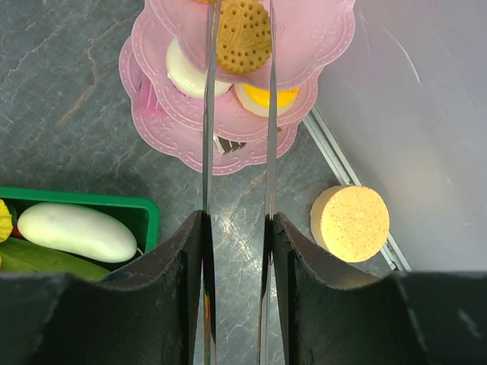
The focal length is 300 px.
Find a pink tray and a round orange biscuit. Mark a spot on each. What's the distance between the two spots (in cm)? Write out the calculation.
Pink tray: at (315, 28), depth ≈ 22.8 cm
Round orange biscuit: at (244, 45), depth ≈ 20.0 cm
Difference across the image ≈ 6.1 cm
Depth difference = 22.8 − 20.0 = 2.8 cm
Total distance = √(difference across the image² + depth difference²) = √(6.1² + 2.8²) = 6.7 cm
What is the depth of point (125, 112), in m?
0.40
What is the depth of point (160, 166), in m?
0.41
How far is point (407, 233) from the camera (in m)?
0.48
